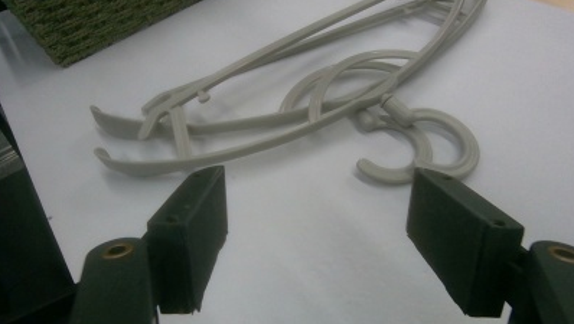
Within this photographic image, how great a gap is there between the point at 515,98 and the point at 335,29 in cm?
18.2

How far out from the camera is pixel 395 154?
23.8cm

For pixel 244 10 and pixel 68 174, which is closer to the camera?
pixel 68 174

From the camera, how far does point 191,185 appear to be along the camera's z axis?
89 millimetres

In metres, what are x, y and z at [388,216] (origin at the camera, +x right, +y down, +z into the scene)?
(0.068, 0.037, 0.210)

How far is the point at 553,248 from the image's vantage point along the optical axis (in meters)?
0.065

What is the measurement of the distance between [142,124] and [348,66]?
18.7 centimetres

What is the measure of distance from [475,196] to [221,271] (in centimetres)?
16.3

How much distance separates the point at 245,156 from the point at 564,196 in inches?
8.81

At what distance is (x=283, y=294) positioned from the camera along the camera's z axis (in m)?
0.188

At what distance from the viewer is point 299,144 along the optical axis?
0.254 m

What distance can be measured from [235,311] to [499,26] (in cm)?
36.1

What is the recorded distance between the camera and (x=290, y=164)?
24.3cm

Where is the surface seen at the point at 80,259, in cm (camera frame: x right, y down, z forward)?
(-14.2, 6.8, 21.5)

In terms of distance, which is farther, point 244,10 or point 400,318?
point 244,10

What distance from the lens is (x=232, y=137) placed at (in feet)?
0.874

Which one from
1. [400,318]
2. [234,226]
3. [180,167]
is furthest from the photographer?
[180,167]

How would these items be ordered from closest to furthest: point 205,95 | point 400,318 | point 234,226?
point 400,318 < point 234,226 < point 205,95

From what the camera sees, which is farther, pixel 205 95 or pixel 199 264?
pixel 205 95

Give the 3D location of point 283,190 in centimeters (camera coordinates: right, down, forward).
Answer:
(-0.3, 2.1, 23.0)

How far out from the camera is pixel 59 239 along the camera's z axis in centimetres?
22.5

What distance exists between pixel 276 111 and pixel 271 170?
64mm

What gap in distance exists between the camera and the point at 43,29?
322 millimetres
